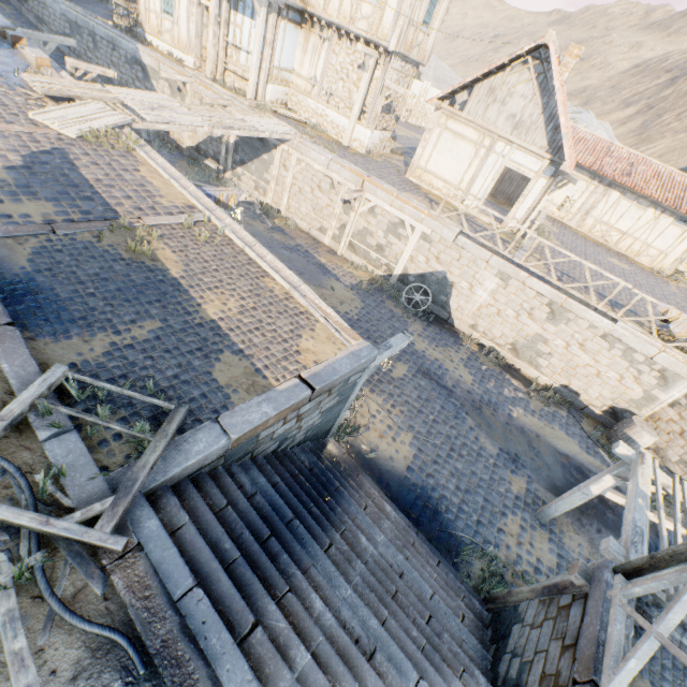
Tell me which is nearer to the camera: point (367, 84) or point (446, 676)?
point (446, 676)

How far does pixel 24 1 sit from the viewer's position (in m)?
19.5

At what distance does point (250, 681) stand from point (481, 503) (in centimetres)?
733

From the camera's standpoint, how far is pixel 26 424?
348 centimetres

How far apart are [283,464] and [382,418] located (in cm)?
423

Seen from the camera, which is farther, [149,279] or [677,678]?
[149,279]

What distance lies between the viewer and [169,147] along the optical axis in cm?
1755

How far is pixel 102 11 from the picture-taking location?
20828 mm

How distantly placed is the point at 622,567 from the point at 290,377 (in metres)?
5.03

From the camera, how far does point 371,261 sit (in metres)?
15.1

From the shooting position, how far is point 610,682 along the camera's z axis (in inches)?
132

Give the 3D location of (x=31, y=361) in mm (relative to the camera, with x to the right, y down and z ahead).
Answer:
(-3546, 201, 3906)

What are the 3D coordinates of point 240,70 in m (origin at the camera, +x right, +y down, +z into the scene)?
(-4.89, -13.02, 16.38)

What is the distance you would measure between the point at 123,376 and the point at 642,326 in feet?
50.8

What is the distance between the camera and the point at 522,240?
567 inches

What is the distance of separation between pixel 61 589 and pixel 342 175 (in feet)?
47.5

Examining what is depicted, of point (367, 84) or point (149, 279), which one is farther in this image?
point (367, 84)

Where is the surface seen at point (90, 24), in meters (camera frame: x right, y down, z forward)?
(-12.90, -16.30, 17.53)

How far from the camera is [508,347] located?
13609 millimetres

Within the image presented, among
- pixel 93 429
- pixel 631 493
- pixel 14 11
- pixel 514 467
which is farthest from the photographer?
pixel 14 11

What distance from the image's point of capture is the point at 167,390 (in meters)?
4.31

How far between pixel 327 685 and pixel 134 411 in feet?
11.0

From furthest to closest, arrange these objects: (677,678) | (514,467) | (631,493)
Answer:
(514,467)
(631,493)
(677,678)
